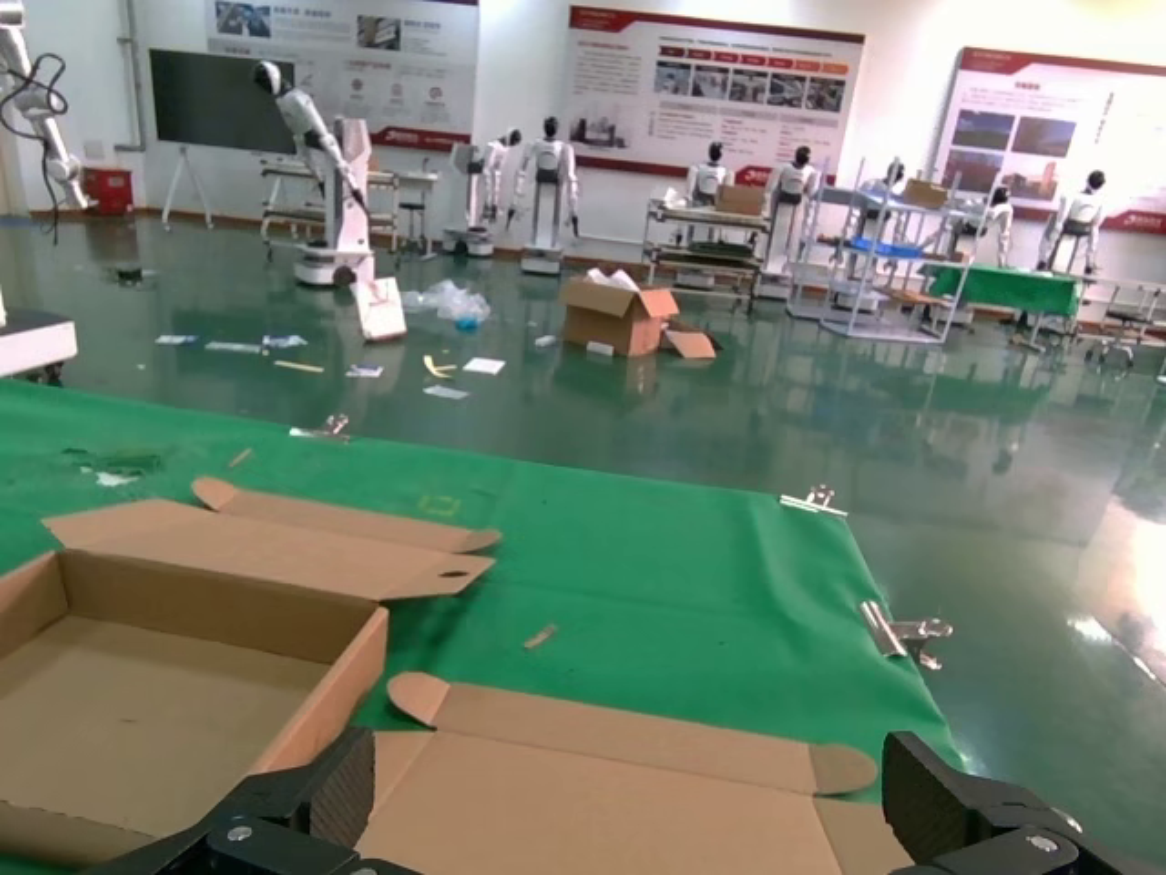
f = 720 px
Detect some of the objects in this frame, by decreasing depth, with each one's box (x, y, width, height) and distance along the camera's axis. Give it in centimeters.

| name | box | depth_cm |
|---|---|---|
| white humanoid robot | [443, 128, 78, 129] | 716.6 |
| red box | [82, 168, 51, 47] | 708.3 |
| red and white poster | [206, 0, 273, 151] | 696.5 |
| white humanoid robot | [508, 117, 71, 158] | 691.4 |
| white humanoid robot | [687, 142, 47, 66] | 690.7 |
| red and white poster | [565, 5, 299, 179] | 688.6 |
| black display screen | [149, 49, 144, 104] | 687.4 |
| white humanoid robot | [765, 146, 55, 129] | 673.6 |
| red and white poster | [936, 47, 230, 186] | 630.3 |
| white humanoid robot | [1037, 170, 69, 105] | 624.1 |
| white humanoid robot | [253, 60, 120, 226] | 532.8 |
| clear plastic bag | [401, 279, 89, 51] | 508.6 |
| open cardboard box | [559, 277, 121, 80] | 443.6 |
| white paper sheet | [461, 357, 45, 19] | 400.6 |
| open cardboard box | [0, 481, 497, 383] | 48.1 |
| open cardboard box | [357, 673, 554, 202] | 40.6 |

